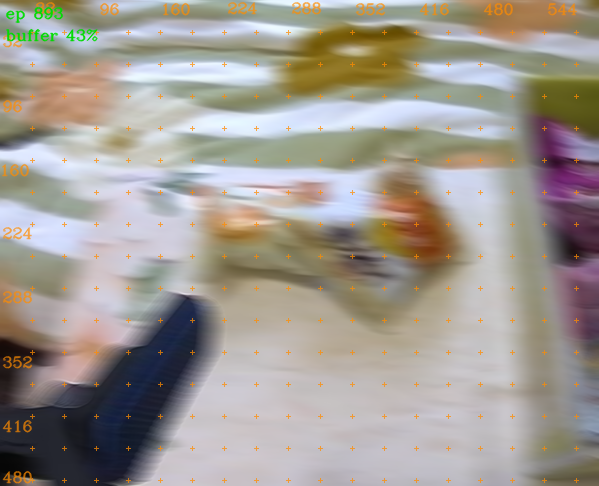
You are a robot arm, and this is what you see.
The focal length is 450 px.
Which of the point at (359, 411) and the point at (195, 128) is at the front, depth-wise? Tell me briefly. Looks like the point at (359, 411).
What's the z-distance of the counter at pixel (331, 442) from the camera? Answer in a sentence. I'd estimate 325 millimetres.
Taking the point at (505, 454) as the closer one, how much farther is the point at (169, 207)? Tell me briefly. by 173 millimetres
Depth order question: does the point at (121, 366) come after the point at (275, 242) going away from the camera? no
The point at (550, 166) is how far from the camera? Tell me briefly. Depth: 319 millimetres.
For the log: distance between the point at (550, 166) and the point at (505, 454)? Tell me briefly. Around 235 millimetres, point to point.
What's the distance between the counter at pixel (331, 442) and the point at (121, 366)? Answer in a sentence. The distance is about 274 millimetres.
